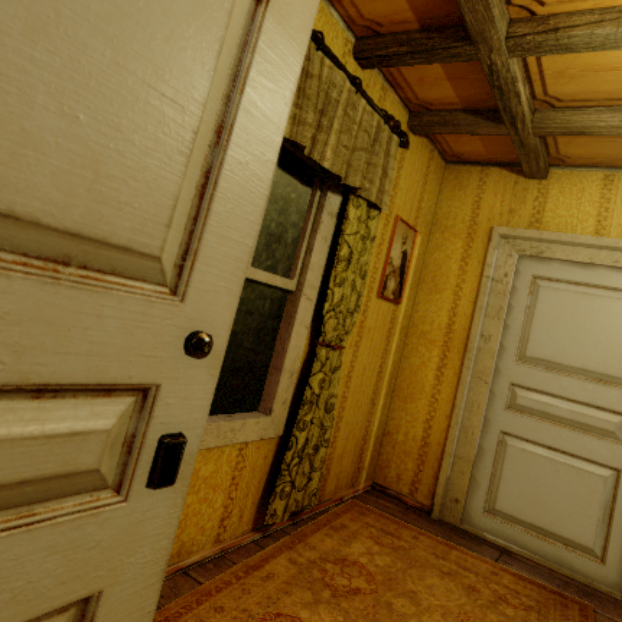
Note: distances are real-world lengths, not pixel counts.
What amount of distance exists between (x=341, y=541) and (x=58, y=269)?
270cm

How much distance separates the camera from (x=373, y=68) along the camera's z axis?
2620 millimetres

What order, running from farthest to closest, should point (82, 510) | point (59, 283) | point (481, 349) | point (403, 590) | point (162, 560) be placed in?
point (481, 349)
point (403, 590)
point (162, 560)
point (82, 510)
point (59, 283)

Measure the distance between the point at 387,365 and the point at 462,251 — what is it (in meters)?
1.15

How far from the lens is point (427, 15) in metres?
2.19

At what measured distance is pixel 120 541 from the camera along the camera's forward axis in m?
0.90

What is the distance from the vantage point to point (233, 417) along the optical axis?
8.06ft

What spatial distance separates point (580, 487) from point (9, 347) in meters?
3.60

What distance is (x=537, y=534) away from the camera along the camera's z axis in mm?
3319

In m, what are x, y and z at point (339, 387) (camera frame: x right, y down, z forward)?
(0.21, 0.51, 3.22)

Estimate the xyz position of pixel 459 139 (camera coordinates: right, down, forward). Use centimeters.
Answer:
(119, -137, 347)

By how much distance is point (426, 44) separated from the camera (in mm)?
2283

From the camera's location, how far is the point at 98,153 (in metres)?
0.70

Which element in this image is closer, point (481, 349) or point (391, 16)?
point (391, 16)

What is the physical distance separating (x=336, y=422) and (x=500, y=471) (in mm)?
1342

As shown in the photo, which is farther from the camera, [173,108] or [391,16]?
[391,16]

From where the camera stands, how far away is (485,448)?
356cm

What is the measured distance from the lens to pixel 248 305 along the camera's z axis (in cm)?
245

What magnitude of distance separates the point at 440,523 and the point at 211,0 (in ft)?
12.2

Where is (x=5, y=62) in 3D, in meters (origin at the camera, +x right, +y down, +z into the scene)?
(-0.38, -0.31, 0.59)

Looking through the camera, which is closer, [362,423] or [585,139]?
[585,139]

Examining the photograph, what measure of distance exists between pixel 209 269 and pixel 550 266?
3277mm

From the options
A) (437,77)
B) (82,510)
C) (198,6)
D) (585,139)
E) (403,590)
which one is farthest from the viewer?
(585,139)
